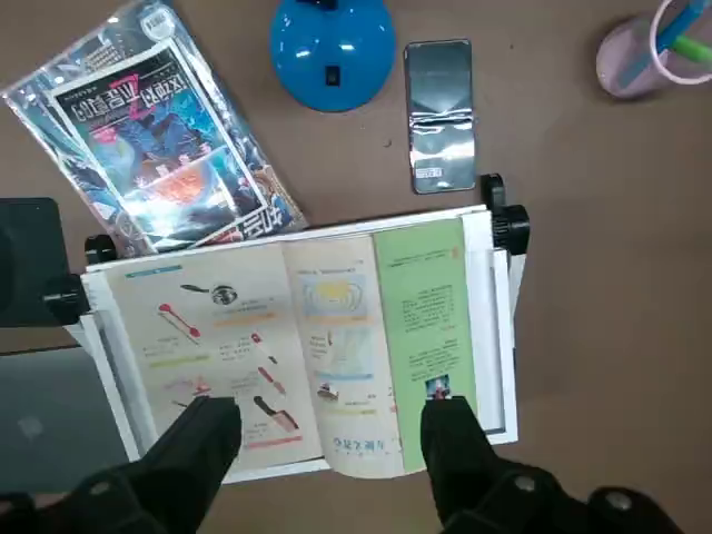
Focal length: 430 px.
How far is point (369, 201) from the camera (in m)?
0.525
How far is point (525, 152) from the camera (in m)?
0.514
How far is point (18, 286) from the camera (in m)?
0.536
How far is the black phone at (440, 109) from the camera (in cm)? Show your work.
True size ≈ 16.6 cm
Endpoints: (437, 42), (445, 190)
Size in pixels = √((445 - 437)² + (190 - 42)²) = 148 px
Distance = focal length × true size / size in pixels = 430 × 16.6 / 148 = 48.2 cm
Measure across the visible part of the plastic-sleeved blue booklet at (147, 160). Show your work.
True size ≈ 21.1 cm
Endpoints: (86, 202), (232, 104)
Size in pixels = √((232 - 86)² + (202 - 104)²) = 176 px
